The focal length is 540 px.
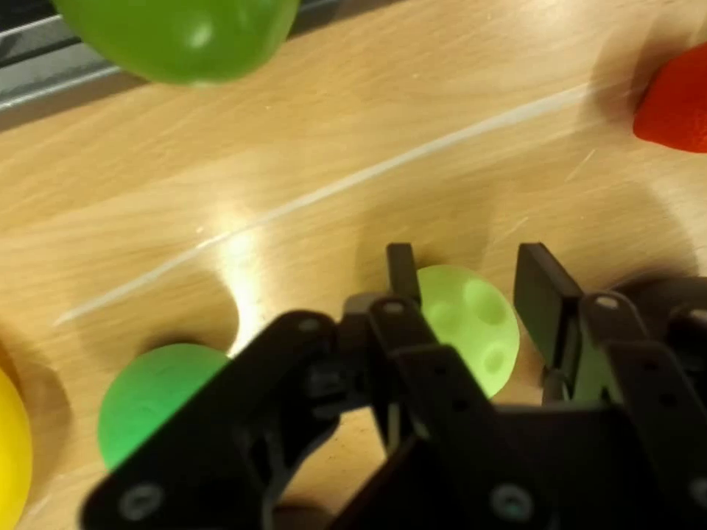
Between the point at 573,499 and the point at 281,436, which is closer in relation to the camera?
the point at 573,499

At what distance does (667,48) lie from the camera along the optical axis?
20.3 cm

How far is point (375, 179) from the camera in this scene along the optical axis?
0.671 ft

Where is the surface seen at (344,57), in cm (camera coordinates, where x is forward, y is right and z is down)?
(17.8, -0.3, -6.8)

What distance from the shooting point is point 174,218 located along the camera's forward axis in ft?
0.637

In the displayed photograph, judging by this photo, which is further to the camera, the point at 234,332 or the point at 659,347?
the point at 234,332

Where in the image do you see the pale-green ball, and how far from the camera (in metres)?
(476, 324), 0.188 metres

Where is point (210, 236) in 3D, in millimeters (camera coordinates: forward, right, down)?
(202, -52, -10)

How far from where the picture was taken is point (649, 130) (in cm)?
21.0

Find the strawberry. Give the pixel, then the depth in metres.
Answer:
(697, 104), 0.192 metres

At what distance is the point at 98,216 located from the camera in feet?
0.614

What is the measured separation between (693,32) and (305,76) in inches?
5.97

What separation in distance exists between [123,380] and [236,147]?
9.7 cm

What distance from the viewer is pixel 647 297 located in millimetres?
269

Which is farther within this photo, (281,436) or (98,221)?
(98,221)

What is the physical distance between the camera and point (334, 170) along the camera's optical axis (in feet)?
0.652

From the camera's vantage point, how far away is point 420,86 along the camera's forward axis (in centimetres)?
18.9

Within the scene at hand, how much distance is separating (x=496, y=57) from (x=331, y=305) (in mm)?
118
